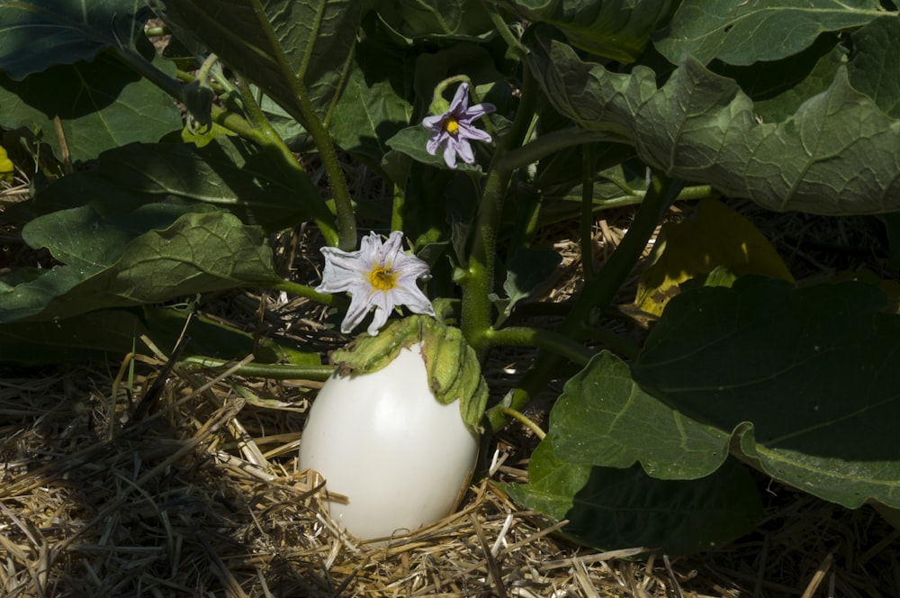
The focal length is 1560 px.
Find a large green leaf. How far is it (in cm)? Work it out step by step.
Position in the image: (184, 182)
Endpoints: (20, 206), (314, 187)
Size in pixels = sqrt((314 - 20)^2 + (206 - 187)^2) = 295 px
Physical size ≈ 15.9 cm
Depth = focal length * physical size / size in pixels = 1560 * 15.9 / 295 = 84.1 cm
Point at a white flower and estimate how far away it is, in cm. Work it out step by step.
Position in the image: (375, 280)
Endpoints: (322, 273), (427, 298)
Size in pixels = sqrt((427 - 322)^2 + (298 - 273)^2) = 108 px
Physical size ≈ 5.2 cm
Depth = focal length * physical size / size in pixels = 1560 * 5.2 / 108 = 75.1 cm
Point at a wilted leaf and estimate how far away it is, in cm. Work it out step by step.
Position in the image: (705, 253)
Endpoints: (642, 275), (762, 235)
Size in pixels = sqrt((762 - 642)^2 + (275 - 235)^2) = 126 px
Physical size ≈ 7.0 cm
Depth = focal length * physical size / size in pixels = 1560 * 7.0 / 126 = 86.7 cm
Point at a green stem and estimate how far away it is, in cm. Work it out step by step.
Position in the image: (490, 229)
Endpoints: (468, 342), (525, 67)
Size in pixels = sqrt((525 - 468)^2 + (342 - 67)^2) = 281 px
Physical size ≈ 14.0 cm
Depth = focal length * physical size / size in pixels = 1560 * 14.0 / 281 = 77.7 cm
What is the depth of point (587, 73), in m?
0.656
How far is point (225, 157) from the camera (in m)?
0.844
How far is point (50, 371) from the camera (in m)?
0.872
